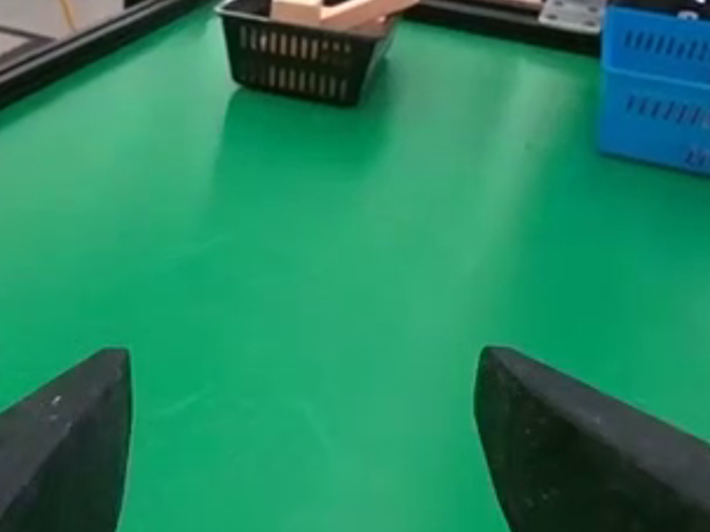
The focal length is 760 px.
**Question:** Depth of the spot at pixel (526, 137) from the viewer? In centimetres, please. Answer in a sentence.
**Answer:** In camera coordinates, the spot at pixel (526, 137) has a depth of 51.8 cm.

**Question:** Of the spot at pixel (183, 516) and the spot at pixel (59, 59), which sits deeper in the scene? Answer in a sentence.
**Answer:** Measured from the camera, the farther of the spot at pixel (183, 516) and the spot at pixel (59, 59) is the spot at pixel (59, 59).

**Question:** Distance of the blue tray at (694, 99) from the lens? In centimetres, please. Answer in a sentence.
**Answer:** Looking through the camera, the blue tray at (694, 99) is about 46.5 cm away.

**Question:** Looking at this photo, is the spot at pixel (690, 462) or the spot at pixel (425, 146) farther from where the picture was taken? Answer in a sentence.
**Answer:** As for the spot at pixel (690, 462) and the spot at pixel (425, 146), the farther away is the spot at pixel (425, 146).

**Question:** What is the direct line distance between the spot at pixel (690, 462) and the spot at pixel (425, 146)? In centimetres, please. Answer in a sentence.
**Answer:** The vector from the spot at pixel (690, 462) to the spot at pixel (425, 146) has a length of 41.9 cm.

**Question:** Farther one, the spot at pixel (179, 111) or the spot at pixel (104, 289)? Answer in a sentence.
**Answer:** Between the spot at pixel (179, 111) and the spot at pixel (104, 289), the one lying at greater depth is the spot at pixel (179, 111).

